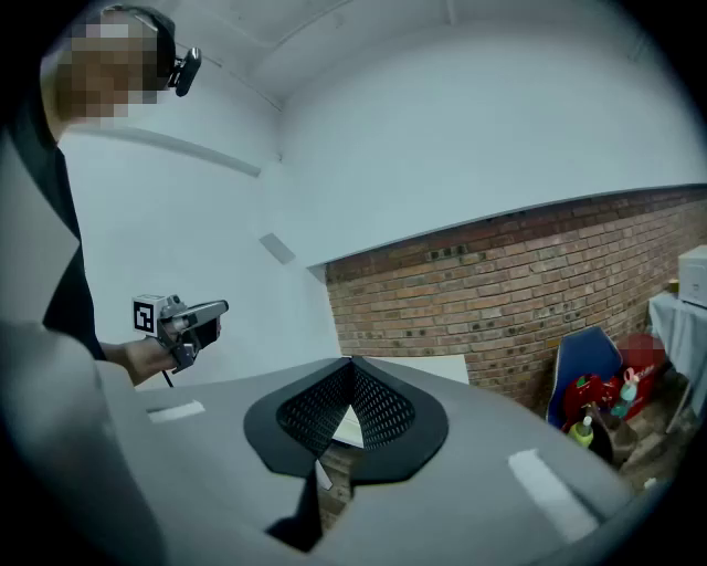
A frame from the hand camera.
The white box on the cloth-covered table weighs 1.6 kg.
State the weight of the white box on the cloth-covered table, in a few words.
1.6 kg

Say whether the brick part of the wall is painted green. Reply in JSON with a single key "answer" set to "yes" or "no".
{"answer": "no"}

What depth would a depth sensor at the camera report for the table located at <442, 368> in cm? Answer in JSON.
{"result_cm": 72.1}

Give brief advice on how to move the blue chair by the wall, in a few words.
clear the items around it first

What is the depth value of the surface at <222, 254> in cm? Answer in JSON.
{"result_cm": 76.8}

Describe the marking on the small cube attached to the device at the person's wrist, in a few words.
black-and-white square code

